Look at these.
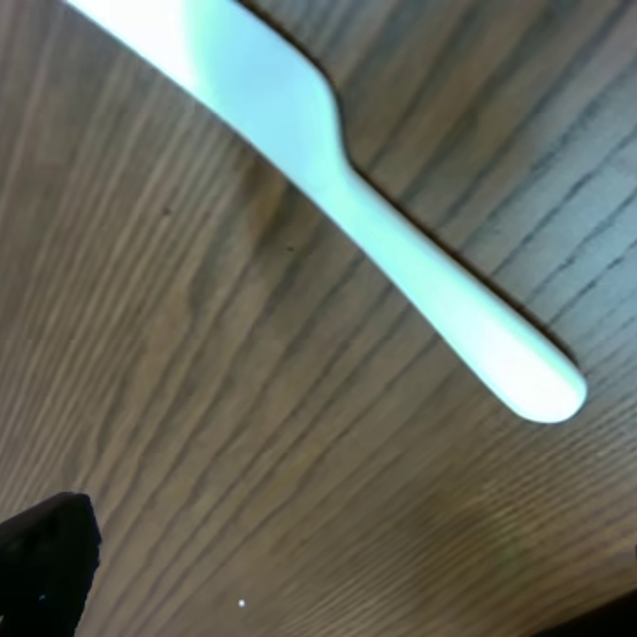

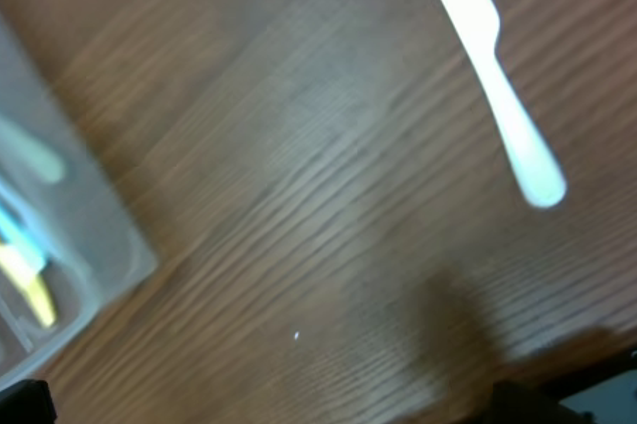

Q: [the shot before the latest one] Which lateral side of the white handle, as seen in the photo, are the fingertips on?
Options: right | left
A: left
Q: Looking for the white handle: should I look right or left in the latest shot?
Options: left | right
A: right
